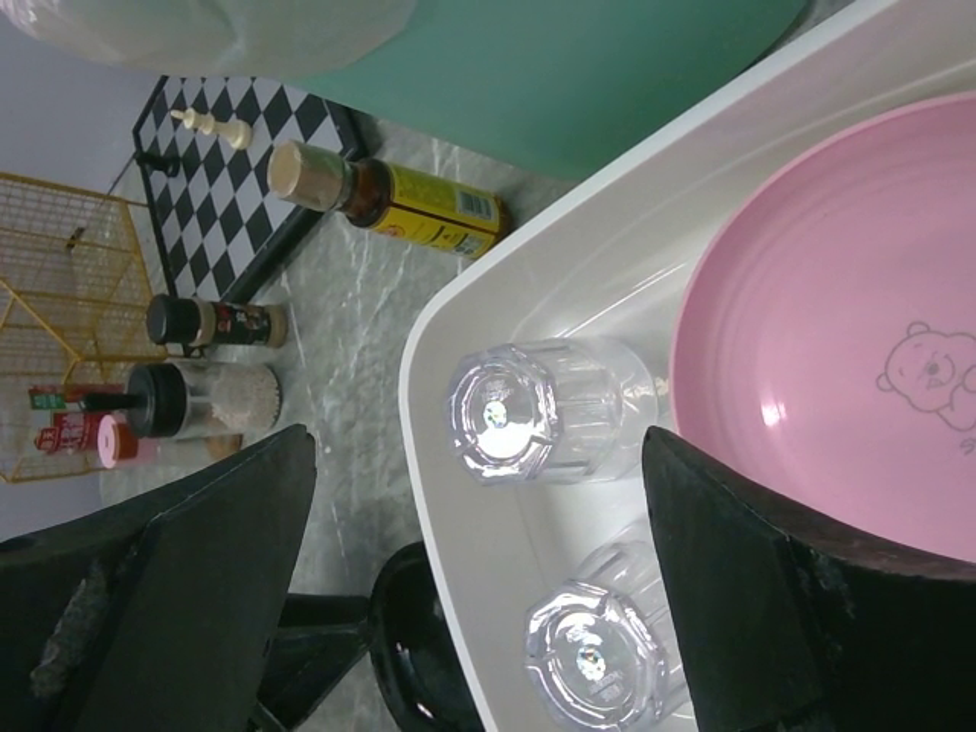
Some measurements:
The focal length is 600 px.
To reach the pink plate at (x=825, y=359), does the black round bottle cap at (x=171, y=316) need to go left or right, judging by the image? Right.
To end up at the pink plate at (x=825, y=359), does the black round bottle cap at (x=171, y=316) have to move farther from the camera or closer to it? Closer.
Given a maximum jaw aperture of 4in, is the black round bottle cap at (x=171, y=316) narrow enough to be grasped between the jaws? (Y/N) Y.
